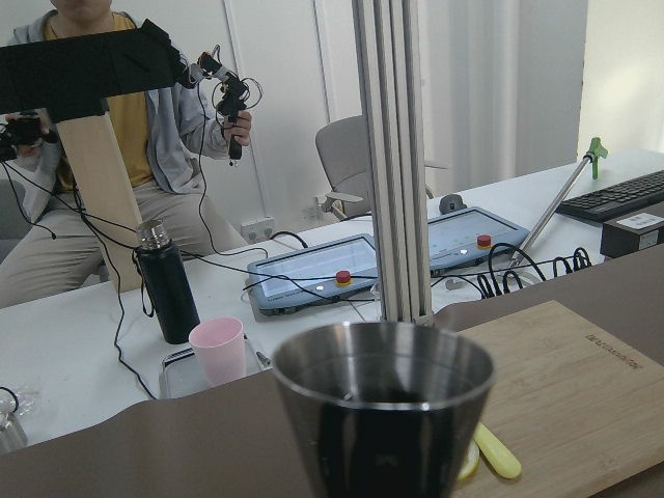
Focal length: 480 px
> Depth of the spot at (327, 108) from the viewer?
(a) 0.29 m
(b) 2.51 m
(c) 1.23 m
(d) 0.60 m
b
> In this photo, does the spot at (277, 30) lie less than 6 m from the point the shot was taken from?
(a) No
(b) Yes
b
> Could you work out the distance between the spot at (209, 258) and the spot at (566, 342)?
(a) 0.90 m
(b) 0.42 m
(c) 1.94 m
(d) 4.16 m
a
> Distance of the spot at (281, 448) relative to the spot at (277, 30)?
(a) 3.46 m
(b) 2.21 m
b
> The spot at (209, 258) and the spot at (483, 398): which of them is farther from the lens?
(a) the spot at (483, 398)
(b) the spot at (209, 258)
b
